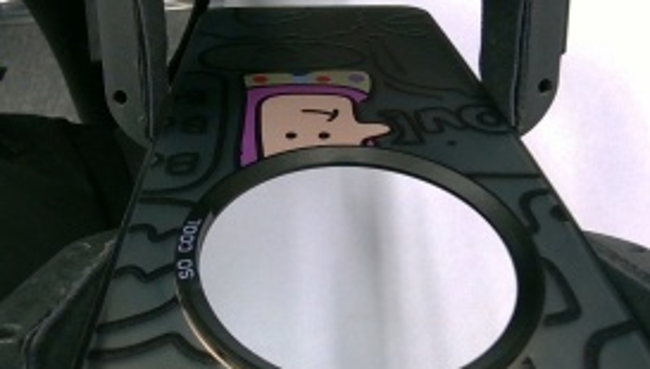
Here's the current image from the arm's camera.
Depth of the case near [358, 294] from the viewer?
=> Around 6.9 centimetres.
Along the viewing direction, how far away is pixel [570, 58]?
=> Around 27.4 centimetres.
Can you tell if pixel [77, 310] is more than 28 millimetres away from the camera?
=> Yes.
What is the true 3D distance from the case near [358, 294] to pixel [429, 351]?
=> Around 1.2 centimetres.
